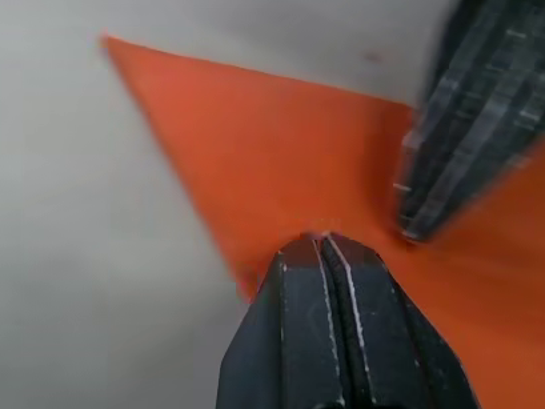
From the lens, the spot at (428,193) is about 10.2 cm away.
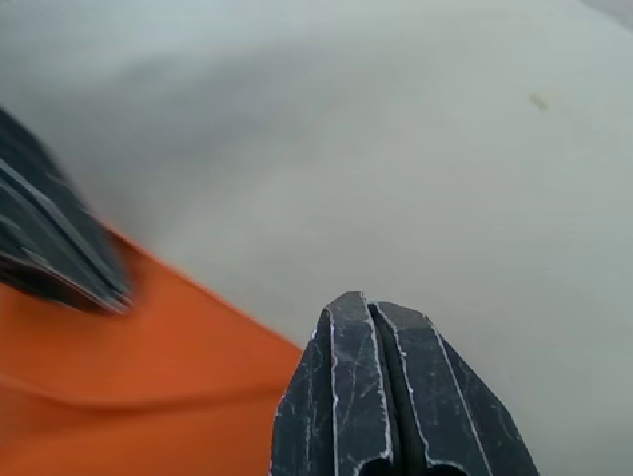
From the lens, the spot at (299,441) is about 6.2 cm away.
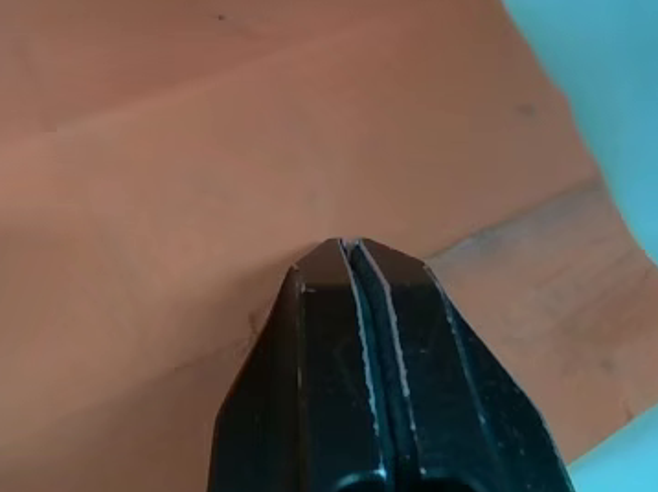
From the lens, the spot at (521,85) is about 12.5 cm away.
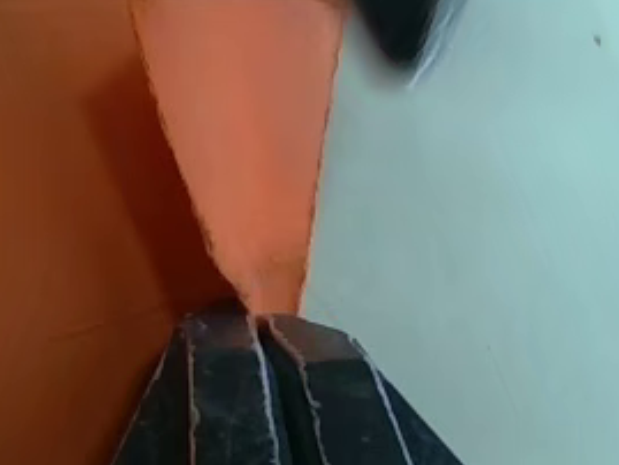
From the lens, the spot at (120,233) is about 10.7 cm away.
